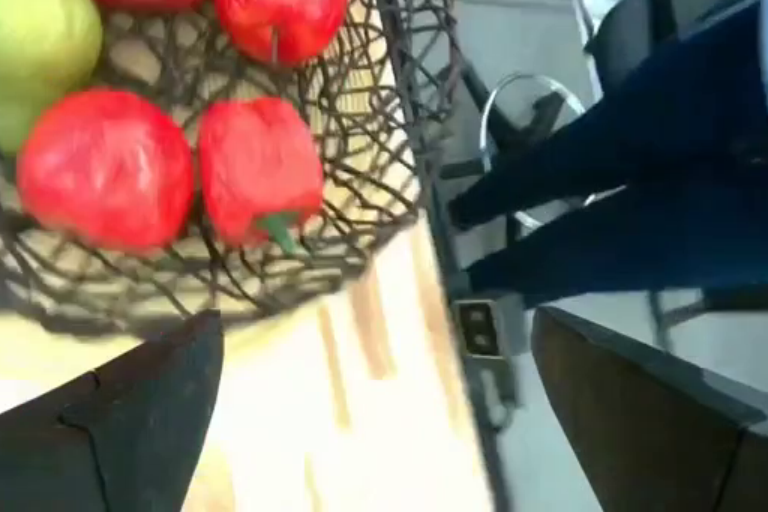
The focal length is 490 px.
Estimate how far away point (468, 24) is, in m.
1.618
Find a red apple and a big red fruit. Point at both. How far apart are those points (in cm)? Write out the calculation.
Red apple: pixel (284, 8), depth ≈ 27.3 cm
Big red fruit: pixel (107, 180), depth ≈ 22.7 cm
Gap in the image plane ≈ 13.0 cm
Depth gap = 27.3 − 22.7 = 4.6 cm
Distance = √(gap in the image plane² + depth gap²) = √(13.0² + 4.6²) = 13.8 cm
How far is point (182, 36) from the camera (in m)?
0.315
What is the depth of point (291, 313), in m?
0.332
